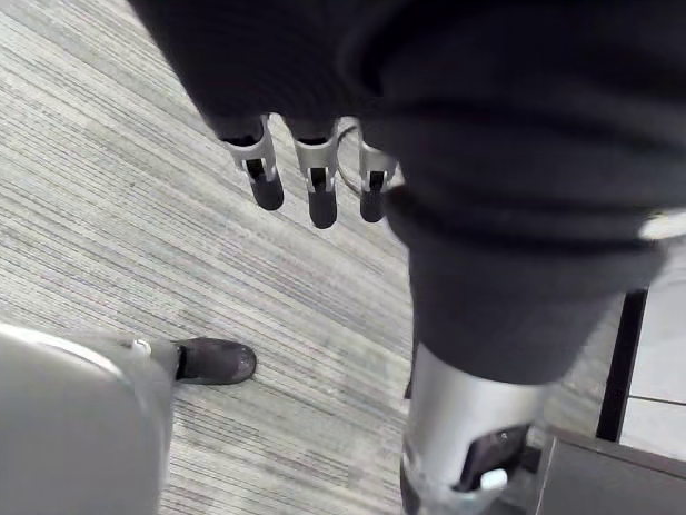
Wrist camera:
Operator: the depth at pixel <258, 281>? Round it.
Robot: 0.54 m
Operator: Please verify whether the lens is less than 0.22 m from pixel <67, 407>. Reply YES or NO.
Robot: YES
